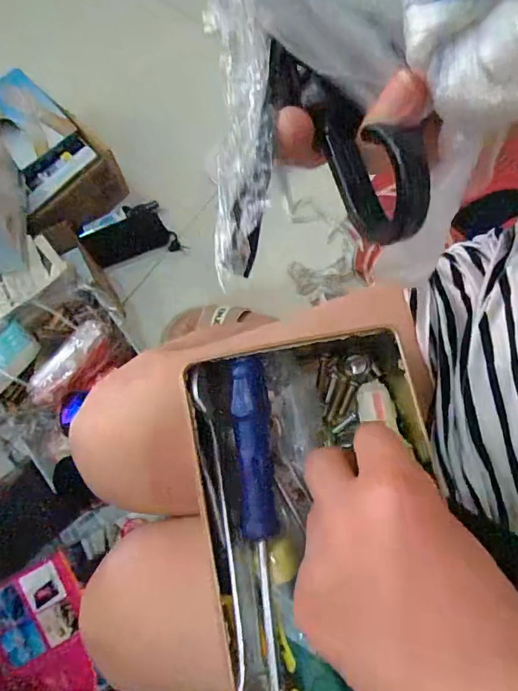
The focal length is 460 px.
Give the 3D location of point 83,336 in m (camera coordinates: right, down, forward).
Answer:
(-0.210, -0.010, 0.564)

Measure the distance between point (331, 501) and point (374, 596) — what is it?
37 mm

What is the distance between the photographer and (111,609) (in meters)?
0.289

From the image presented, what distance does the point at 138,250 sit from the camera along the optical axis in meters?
0.801

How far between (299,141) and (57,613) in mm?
588

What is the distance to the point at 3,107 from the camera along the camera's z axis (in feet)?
2.352

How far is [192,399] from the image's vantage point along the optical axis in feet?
0.769

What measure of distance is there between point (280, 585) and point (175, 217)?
27.36 inches

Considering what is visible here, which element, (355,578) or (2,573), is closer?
(355,578)

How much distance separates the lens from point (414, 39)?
0.149 meters

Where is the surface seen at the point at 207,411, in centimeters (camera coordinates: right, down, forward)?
(-2.6, 3.4, 23.6)

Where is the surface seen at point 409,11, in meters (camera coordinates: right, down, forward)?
(0.047, -0.103, 0.147)

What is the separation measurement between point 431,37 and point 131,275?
0.715 m

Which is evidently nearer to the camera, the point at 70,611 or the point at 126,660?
the point at 126,660

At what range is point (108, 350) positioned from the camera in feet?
1.907

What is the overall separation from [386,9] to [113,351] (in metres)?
0.497

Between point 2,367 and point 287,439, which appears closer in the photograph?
point 287,439

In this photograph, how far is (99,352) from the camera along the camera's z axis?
22.52 inches

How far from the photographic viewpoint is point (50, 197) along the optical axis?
2.402 feet

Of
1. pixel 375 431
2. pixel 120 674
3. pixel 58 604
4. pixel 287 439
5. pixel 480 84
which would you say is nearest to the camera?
pixel 480 84

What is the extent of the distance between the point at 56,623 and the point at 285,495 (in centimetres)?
46.6

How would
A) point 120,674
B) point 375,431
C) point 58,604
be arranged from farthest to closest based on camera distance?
point 58,604
point 120,674
point 375,431

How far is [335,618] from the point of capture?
6.46 inches
